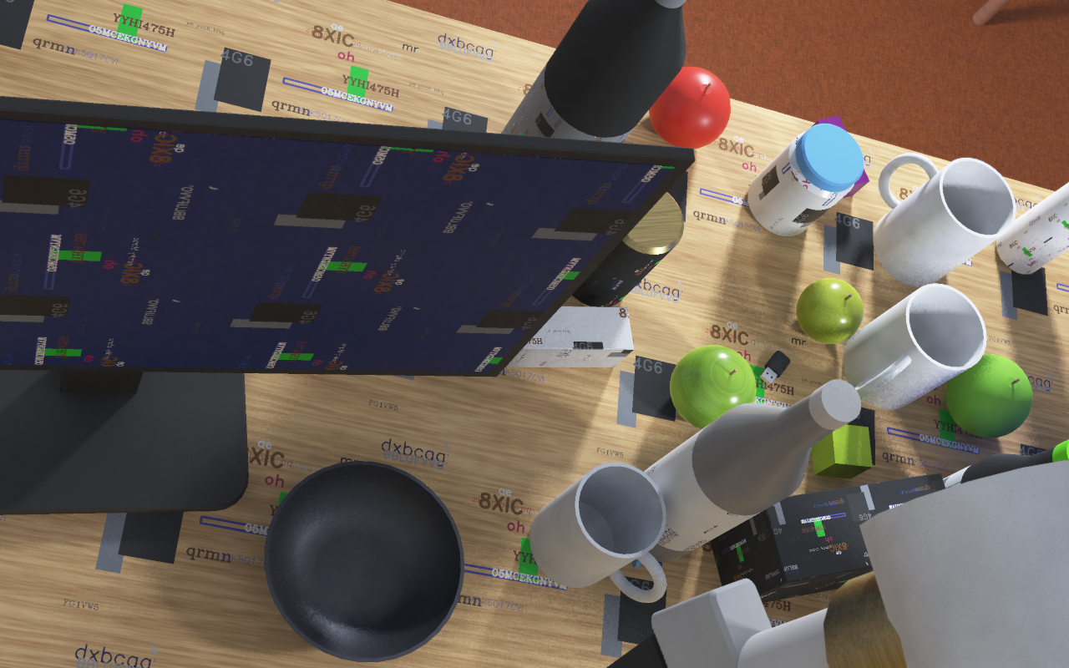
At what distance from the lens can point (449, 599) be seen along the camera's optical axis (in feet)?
3.685

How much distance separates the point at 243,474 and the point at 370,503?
0.100 m

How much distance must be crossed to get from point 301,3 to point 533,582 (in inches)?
21.54

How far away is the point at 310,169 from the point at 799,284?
69.6cm

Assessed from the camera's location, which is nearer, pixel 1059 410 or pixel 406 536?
pixel 406 536

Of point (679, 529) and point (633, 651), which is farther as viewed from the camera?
point (679, 529)

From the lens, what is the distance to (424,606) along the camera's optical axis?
3.723 feet

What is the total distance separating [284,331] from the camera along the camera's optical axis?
1017 millimetres

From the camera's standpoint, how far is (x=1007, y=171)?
2.798 metres

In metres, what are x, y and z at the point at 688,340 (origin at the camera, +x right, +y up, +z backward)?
(0.137, -0.006, -1.327)

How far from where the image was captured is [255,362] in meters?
1.067

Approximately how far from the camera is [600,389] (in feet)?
4.193

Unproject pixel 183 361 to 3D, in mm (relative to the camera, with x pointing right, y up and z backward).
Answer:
(-247, -20, -1050)

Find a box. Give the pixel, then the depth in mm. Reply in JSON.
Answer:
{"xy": [811, 538], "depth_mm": 1176}

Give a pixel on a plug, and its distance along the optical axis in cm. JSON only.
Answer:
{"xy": [775, 367], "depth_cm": 133.6}

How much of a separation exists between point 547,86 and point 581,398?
0.268m

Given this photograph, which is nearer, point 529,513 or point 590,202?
point 590,202

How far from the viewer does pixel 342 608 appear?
1128 millimetres

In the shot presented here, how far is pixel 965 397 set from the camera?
1.347 meters
